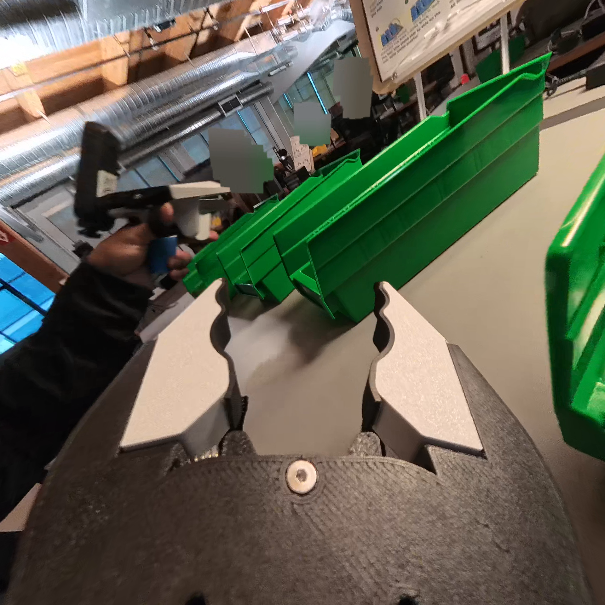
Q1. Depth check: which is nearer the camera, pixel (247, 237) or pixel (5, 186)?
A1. It looks like pixel (247, 237) is nearer.

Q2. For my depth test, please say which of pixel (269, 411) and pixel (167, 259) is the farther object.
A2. That's pixel (167, 259).

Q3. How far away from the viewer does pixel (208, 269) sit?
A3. Around 49.3 cm.

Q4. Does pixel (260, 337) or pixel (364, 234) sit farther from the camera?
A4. I'd go with pixel (260, 337).

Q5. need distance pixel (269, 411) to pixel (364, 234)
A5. That's roughly 17.7 cm.

